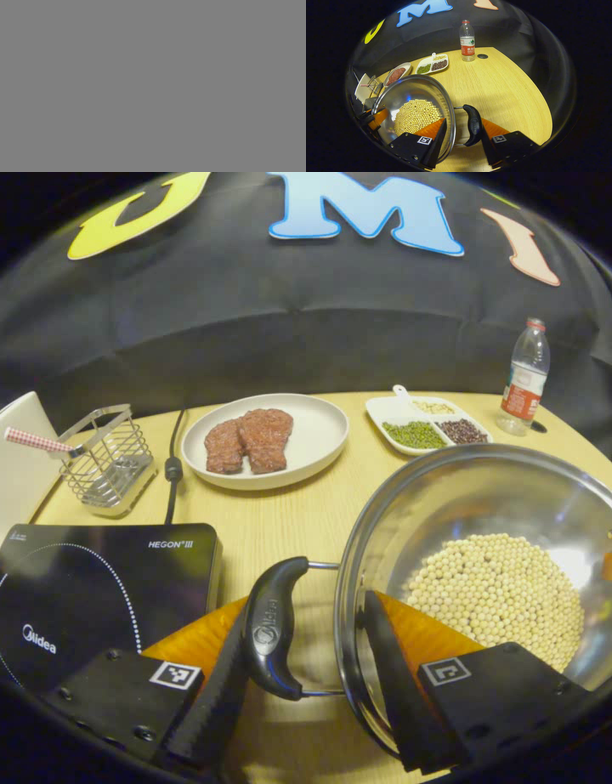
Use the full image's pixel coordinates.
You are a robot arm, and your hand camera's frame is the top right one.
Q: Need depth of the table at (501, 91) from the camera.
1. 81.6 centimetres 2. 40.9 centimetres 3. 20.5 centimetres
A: 3. 20.5 centimetres
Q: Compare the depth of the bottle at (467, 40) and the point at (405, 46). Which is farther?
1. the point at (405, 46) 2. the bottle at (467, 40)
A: 1. the point at (405, 46)
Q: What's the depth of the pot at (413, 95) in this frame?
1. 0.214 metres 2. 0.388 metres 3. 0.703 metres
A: 1. 0.214 metres
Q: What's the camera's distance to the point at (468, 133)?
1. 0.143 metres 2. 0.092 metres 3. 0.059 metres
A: 1. 0.143 metres
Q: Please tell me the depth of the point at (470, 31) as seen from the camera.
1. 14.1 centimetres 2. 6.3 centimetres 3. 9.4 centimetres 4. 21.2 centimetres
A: 4. 21.2 centimetres
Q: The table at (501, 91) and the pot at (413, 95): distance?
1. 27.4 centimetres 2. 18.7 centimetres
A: 1. 27.4 centimetres
